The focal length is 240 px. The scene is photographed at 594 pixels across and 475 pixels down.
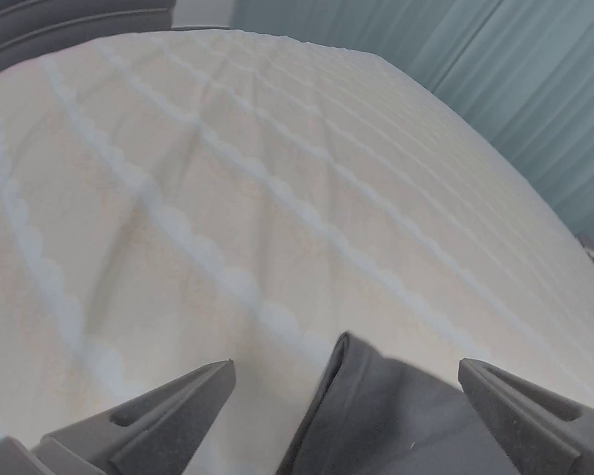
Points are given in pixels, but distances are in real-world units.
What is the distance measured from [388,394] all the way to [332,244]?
111 millimetres

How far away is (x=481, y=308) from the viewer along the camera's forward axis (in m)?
0.197

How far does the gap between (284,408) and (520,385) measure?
0.107 meters

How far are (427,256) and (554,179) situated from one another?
4.767 feet

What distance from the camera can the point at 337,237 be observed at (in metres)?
0.187

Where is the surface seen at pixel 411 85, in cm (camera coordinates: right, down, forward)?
(41.7, -59.7, 78.0)

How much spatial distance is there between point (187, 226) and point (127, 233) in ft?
0.121

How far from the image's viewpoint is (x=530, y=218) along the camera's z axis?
446 mm

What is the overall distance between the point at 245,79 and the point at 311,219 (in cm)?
24.4

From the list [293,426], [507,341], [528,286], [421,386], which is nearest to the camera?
[293,426]

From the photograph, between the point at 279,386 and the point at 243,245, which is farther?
the point at 243,245

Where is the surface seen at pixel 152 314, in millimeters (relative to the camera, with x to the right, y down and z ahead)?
(-76, 38, 116)

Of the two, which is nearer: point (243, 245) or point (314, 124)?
point (243, 245)

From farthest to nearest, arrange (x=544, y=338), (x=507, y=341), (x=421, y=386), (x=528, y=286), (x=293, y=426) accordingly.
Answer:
(x=528, y=286), (x=544, y=338), (x=507, y=341), (x=421, y=386), (x=293, y=426)

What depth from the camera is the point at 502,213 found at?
366 mm

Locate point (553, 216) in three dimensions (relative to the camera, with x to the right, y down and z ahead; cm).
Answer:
(103.2, -10.1, 65.3)

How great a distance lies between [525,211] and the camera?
464mm

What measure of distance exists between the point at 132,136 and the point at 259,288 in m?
0.165

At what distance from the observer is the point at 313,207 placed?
0.196 meters

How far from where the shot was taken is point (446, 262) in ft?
0.713

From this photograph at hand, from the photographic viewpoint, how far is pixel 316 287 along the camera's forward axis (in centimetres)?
15.7

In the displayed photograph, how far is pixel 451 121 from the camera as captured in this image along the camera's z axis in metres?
0.668

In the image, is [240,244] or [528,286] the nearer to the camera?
[240,244]
